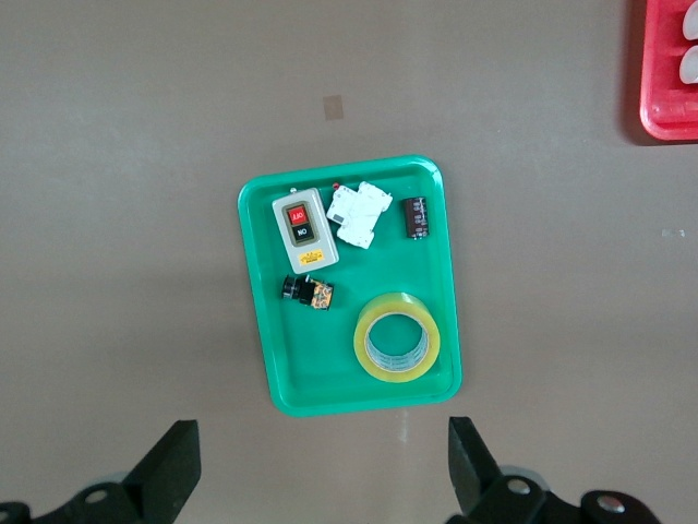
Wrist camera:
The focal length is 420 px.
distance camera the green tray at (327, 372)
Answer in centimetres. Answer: The green tray at (327, 372) sits about 60.2 cm away.
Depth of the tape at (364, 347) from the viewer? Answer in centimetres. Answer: The camera is 54.1 cm from the tape at (364, 347).
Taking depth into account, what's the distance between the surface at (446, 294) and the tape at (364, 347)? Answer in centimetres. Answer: Close to 12.7 cm.
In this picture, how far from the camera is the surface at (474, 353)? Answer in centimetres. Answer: Close to 59.3 cm.
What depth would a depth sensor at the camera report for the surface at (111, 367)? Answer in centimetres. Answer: Estimated at 61.4 cm.
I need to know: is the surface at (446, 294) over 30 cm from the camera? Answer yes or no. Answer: Yes.
